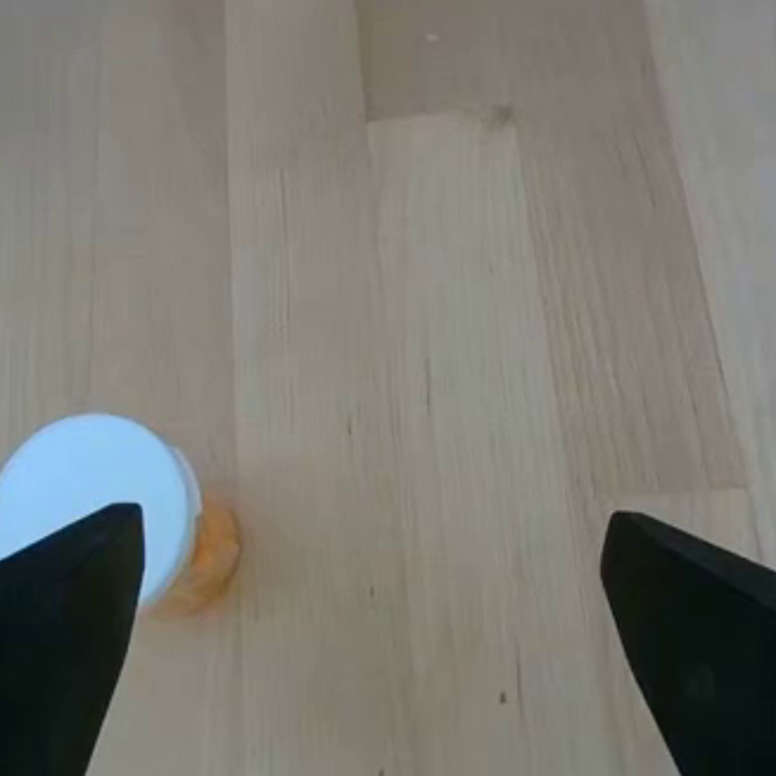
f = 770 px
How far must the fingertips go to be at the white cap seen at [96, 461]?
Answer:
The white cap seen at [96, 461] is located 8.0 cm from the end effector's fingertips.
